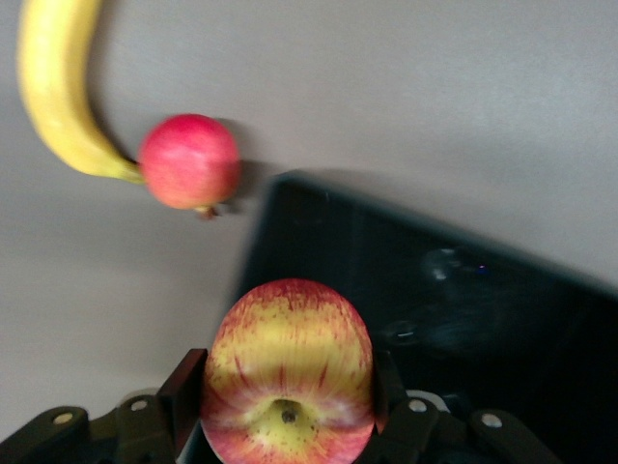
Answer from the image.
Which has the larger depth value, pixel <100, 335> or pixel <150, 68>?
pixel <100, 335>
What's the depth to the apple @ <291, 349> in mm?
~128 mm
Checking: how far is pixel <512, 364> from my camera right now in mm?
~427 mm
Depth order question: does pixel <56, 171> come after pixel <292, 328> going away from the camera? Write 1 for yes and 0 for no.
1
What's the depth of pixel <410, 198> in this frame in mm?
~361 mm
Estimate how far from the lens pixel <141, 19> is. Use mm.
~307 mm
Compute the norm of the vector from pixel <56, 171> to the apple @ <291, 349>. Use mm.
~336 mm
